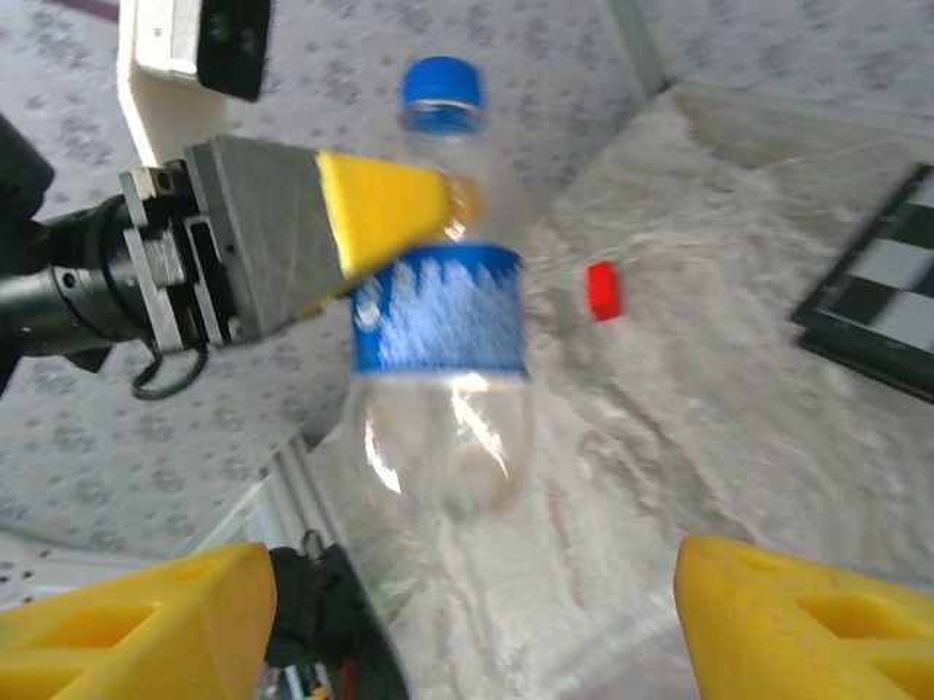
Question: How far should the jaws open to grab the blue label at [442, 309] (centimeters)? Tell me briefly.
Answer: 3.8 centimetres or so.

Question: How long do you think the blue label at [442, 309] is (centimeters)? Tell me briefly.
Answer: around 5.4 centimetres

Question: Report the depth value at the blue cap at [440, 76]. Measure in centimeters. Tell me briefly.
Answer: About 19.6 centimetres.

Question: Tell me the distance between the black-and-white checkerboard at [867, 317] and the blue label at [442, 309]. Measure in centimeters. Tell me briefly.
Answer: Close to 40.9 centimetres.

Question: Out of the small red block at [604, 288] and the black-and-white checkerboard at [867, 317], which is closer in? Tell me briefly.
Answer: The black-and-white checkerboard is closer.

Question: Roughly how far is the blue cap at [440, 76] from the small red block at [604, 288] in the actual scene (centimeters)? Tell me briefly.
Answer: The distance is about 44.5 centimetres.

